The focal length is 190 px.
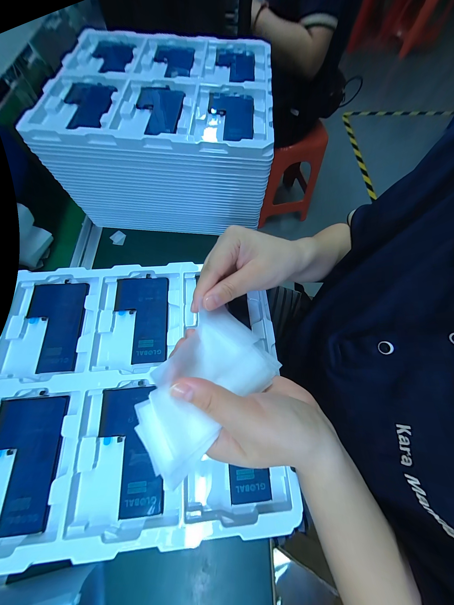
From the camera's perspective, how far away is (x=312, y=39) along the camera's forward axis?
55.5 cm

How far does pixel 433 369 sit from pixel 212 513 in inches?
8.76

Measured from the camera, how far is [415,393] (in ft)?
0.499

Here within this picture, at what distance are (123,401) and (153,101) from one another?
0.443 meters

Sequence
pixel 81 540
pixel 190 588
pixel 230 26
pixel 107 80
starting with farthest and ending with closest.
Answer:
pixel 230 26, pixel 107 80, pixel 190 588, pixel 81 540

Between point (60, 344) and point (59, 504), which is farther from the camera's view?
point (60, 344)

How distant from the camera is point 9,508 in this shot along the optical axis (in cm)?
17.4

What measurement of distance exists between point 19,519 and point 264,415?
0.801 feet

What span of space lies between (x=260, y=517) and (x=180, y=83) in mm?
538

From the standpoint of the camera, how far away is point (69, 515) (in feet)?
0.567

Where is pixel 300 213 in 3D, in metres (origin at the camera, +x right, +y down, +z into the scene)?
(0.470, -0.567, 1.239)

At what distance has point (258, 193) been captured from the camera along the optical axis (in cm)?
30.2

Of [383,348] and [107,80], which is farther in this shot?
[107,80]

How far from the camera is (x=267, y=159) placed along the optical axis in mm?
251

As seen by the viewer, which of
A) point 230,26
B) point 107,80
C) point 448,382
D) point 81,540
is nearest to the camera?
point 448,382

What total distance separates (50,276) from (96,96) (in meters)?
0.303

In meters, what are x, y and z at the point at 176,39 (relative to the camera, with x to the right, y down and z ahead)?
(-0.089, -0.462, 0.339)

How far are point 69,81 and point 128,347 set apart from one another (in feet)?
1.343

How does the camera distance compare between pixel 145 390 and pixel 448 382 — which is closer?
pixel 448 382

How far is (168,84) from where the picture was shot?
0.293 m

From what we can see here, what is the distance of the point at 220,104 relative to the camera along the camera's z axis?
0.305m

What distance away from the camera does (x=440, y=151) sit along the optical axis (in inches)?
6.68

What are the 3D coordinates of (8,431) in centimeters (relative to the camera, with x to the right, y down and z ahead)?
(-22.0, 13.0, 19.5)
